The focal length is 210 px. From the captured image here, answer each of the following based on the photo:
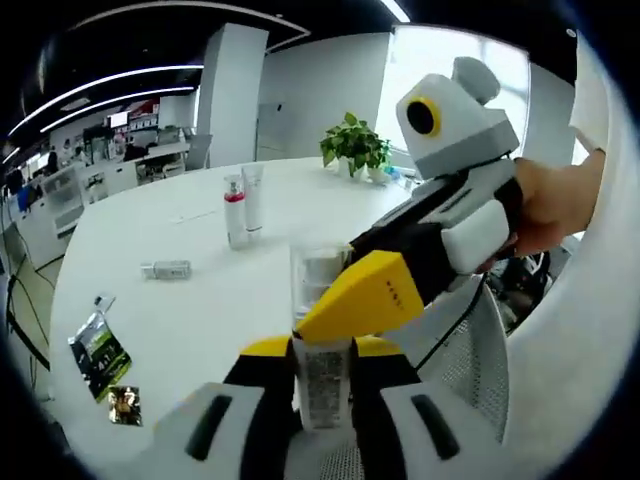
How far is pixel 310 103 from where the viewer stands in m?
2.730

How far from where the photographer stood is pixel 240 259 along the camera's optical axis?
1.401ft

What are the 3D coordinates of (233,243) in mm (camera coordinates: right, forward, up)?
(-202, 443, -7)

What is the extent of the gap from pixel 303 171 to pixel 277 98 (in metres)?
2.927

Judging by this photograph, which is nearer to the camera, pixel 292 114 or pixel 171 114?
pixel 292 114

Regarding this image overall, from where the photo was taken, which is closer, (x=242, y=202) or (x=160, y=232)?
(x=242, y=202)

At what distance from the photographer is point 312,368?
3.38 inches

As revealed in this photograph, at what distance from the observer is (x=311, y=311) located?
0.073 m

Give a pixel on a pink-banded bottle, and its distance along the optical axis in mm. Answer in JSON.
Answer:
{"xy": [235, 210], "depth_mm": 406}

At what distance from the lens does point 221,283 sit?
35.7 cm

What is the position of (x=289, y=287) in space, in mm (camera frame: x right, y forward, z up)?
(-63, 381, -87)

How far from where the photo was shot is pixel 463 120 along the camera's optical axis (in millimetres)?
82

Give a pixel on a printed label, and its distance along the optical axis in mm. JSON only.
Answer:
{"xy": [322, 365], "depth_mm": 86}

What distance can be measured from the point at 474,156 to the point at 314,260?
0.105 m

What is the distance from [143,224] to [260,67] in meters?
3.091

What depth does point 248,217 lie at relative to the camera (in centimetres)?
45.0

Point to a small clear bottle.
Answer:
(166, 269)

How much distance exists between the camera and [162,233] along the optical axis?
456mm

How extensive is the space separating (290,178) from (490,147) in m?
0.986

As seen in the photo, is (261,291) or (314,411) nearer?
(314,411)

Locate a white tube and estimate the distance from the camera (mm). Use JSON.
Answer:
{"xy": [252, 195], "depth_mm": 429}

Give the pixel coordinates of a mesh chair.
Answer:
(470, 340)

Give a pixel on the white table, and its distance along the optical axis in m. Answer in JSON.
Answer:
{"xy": [200, 300], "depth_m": 0.313}
